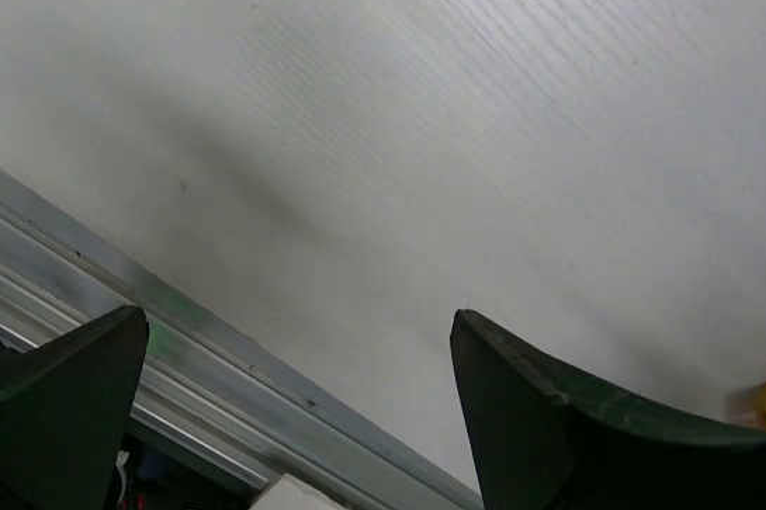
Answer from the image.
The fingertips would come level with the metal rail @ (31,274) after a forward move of 4 inches.
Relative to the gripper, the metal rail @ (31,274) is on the left.
